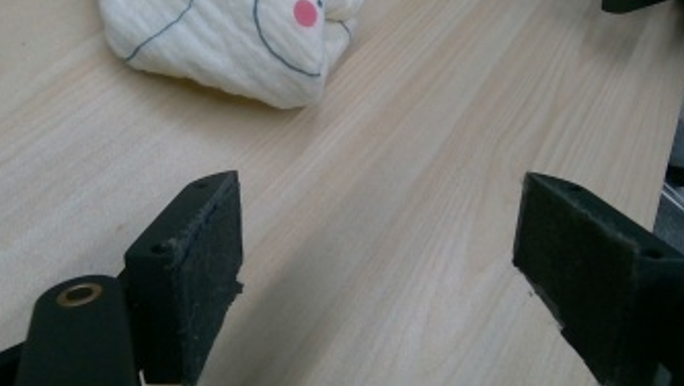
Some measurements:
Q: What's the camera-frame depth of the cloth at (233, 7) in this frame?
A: 137 mm.
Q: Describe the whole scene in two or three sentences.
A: Two black gripper jaws are open above a pale wood-grain table. Beyond them, at the top of the view, lies a bunched white cloth with dark blue lines and a pink dot. Part of a dark object shows in the top right corner, and the table's edge is visible on the right.
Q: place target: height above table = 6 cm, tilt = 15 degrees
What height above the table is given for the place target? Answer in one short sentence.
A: The height above the table is 6 cm.
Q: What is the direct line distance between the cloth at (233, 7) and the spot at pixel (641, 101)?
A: 242 mm.
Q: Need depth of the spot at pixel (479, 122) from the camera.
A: 204 mm.
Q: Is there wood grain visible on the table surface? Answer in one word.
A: Yes
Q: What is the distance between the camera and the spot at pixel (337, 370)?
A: 139 mm.
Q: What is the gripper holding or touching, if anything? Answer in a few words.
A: Nothing, the jaws are empty.
